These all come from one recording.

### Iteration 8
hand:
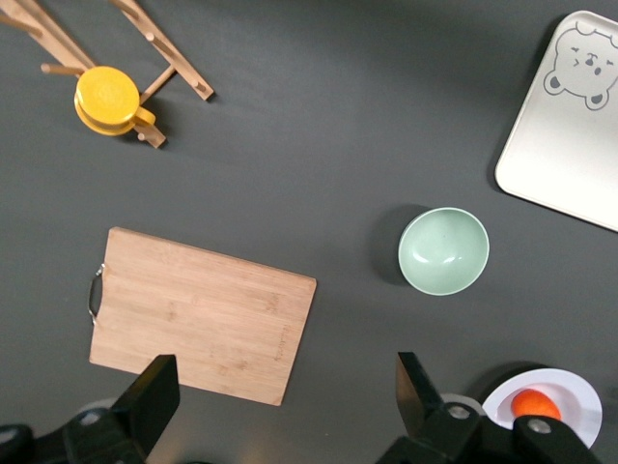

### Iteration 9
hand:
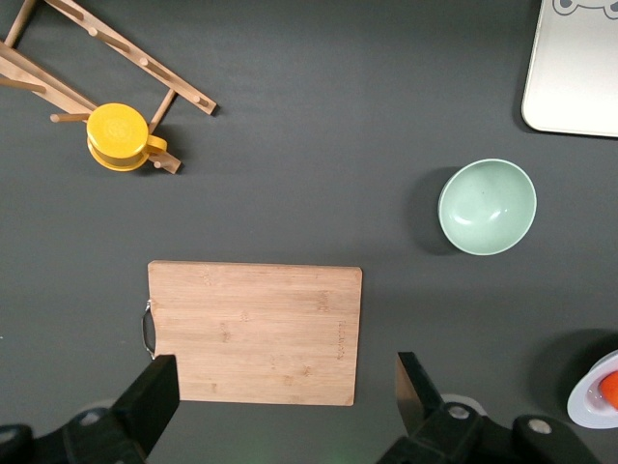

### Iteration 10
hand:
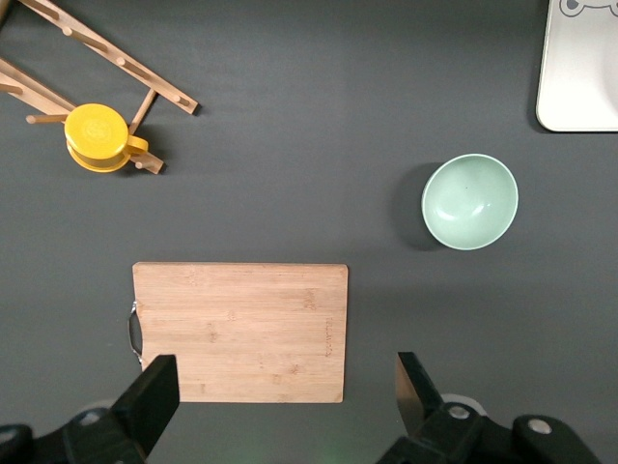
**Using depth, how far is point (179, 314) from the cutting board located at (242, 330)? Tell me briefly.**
About 103 millimeters, straight-line.

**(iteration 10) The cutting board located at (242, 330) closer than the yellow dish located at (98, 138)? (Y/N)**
N

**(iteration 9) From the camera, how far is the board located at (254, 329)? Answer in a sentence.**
The depth is 597 millimeters.

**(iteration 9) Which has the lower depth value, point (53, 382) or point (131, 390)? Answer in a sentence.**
Point (131, 390) is closer to the camera.

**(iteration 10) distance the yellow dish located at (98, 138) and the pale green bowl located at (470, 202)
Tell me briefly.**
512 millimeters or so.

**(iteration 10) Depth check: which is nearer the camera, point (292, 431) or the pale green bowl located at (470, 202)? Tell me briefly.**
The pale green bowl located at (470, 202), I think.

